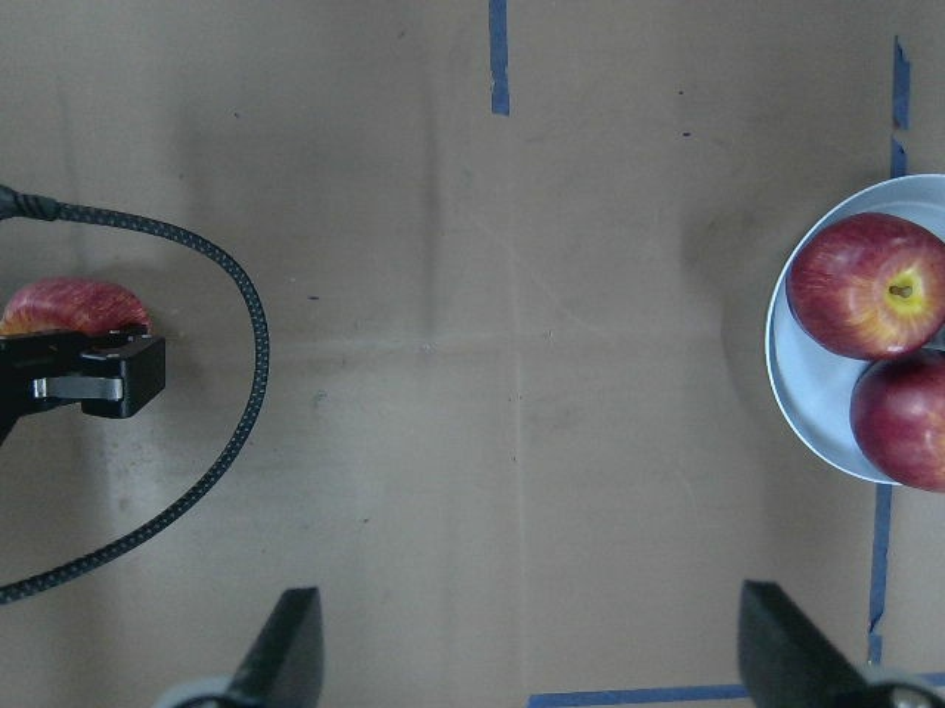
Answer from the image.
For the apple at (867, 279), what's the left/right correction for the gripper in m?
It comes to 0.184 metres to the right.
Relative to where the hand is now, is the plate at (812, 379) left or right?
Right!
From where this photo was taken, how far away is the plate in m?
Roughly 0.416 metres.
